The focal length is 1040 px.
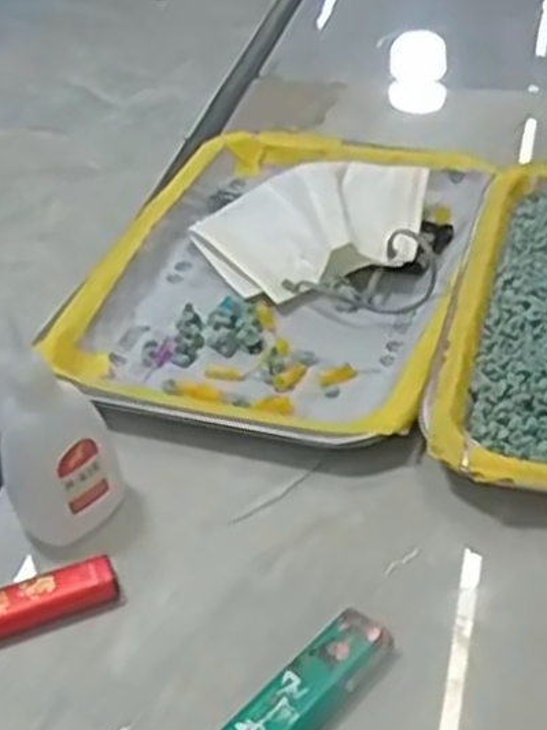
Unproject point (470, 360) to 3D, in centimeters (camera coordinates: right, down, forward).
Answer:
(8.9, -0.2, 46.5)

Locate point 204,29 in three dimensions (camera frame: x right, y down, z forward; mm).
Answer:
(-53, -266, 850)

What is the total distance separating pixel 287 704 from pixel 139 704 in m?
0.054

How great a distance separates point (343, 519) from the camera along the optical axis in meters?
0.419

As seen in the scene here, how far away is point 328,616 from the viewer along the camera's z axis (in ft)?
1.252

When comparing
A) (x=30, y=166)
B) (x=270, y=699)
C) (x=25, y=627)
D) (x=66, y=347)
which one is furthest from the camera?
(x=30, y=166)

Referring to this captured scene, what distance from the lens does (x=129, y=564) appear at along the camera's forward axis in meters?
0.407

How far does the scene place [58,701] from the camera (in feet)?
1.186

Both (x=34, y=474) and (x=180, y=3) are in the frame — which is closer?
(x=34, y=474)

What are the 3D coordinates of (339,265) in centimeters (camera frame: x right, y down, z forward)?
(3.4, -5.0, 52.9)

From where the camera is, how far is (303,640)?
1.228 ft

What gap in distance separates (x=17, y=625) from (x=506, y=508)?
0.193m

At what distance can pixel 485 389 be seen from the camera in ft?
1.486

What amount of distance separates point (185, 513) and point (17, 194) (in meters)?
0.303

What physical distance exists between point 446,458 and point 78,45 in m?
0.551

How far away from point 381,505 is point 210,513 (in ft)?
0.231

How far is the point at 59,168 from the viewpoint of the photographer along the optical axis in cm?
67.9

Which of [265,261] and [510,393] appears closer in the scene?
[510,393]

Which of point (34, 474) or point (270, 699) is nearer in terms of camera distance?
point (270, 699)

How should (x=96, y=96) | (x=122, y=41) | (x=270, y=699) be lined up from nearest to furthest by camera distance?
(x=270, y=699) → (x=96, y=96) → (x=122, y=41)

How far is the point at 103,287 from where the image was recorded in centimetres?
54.2

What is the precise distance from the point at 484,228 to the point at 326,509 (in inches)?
7.76

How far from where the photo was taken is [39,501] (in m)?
0.408
